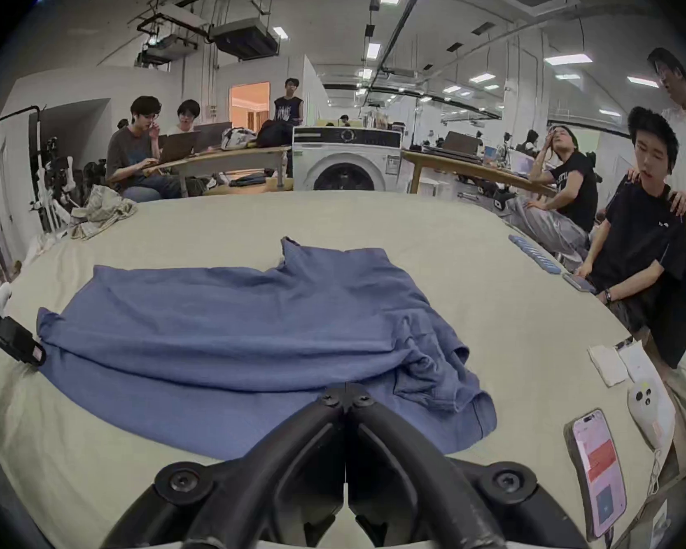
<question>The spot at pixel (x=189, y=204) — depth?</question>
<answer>76.3 cm.</answer>
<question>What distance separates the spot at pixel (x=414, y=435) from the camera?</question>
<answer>The camera is 6.2 cm from the spot at pixel (x=414, y=435).</answer>
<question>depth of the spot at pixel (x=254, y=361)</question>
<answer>Somewhere near 21.3 cm.</answer>
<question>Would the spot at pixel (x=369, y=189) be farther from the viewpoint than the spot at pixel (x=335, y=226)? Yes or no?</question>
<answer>yes</answer>
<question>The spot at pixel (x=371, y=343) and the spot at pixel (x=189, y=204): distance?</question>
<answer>I'd say 89.1 cm.</answer>
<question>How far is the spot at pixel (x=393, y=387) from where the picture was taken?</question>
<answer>The depth is 20.2 cm.</answer>
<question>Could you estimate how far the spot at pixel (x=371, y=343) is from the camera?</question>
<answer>Looks like 23.1 cm.</answer>
